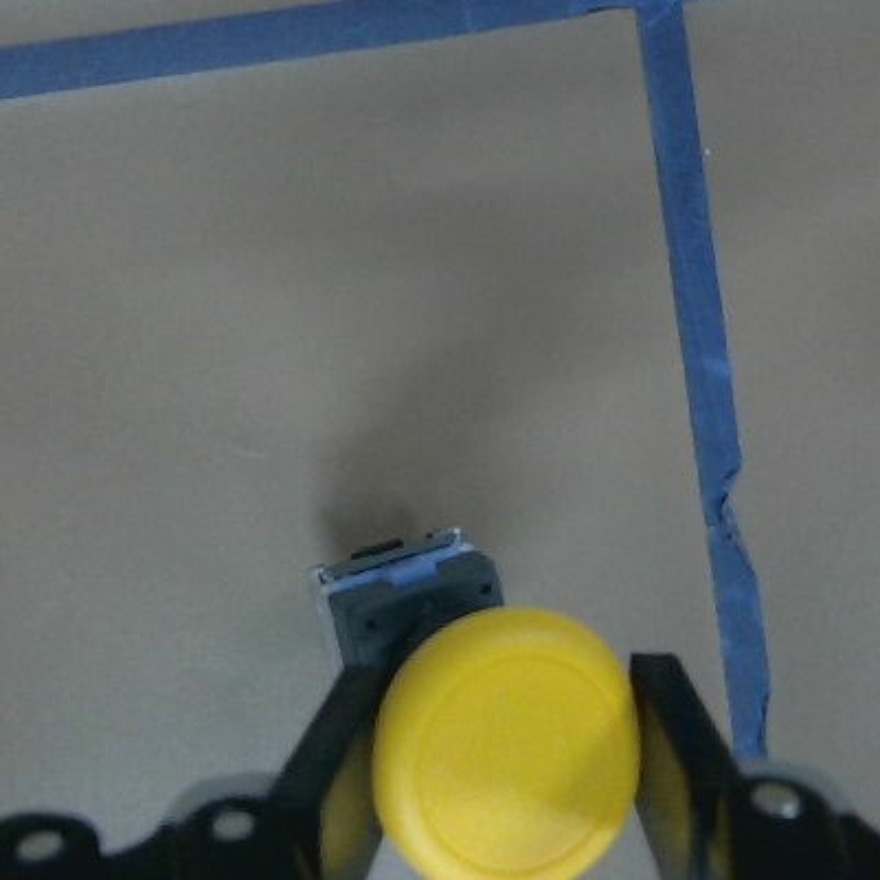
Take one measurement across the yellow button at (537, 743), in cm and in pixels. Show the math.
Physical size ≈ 3.6 cm
Endpoints: (376, 743), (637, 743)
Apparent size = 637 − 376 = 261 px
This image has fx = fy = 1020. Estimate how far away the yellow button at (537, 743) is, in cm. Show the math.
Distance from the camera = focal length × physical size ÷ apparent size = 1020 × 3.6 ÷ 261 = 14.1 cm
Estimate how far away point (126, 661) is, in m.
0.214
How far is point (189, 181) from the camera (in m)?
0.206
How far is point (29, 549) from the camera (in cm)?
21.1
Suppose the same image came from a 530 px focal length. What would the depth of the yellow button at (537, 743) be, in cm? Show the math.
Distance from the camera = focal length × physical size ÷ apparent size = 530 × 3.6 ÷ 261 = 7.3 cm
